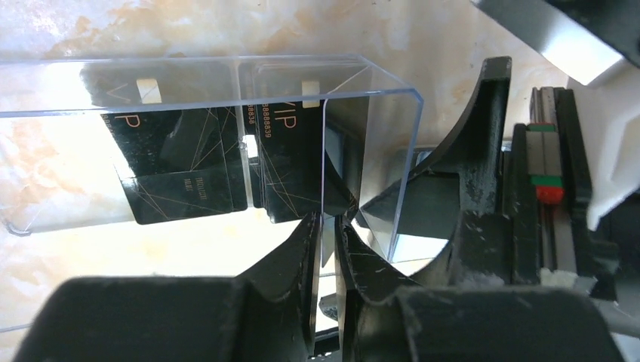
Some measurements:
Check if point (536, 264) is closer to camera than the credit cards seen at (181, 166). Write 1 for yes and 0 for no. 1
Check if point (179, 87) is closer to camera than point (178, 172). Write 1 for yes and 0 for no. 1
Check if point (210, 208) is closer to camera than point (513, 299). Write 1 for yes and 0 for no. 0
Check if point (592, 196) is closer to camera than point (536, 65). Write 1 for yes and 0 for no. 1
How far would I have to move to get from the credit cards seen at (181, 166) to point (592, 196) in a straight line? Roughly 0.152 m.
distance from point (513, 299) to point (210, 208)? Straight line: 0.161 m.
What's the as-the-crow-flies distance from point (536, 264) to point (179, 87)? Around 0.125 m, point to point.
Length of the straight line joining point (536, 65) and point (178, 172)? They're about 0.217 m apart.
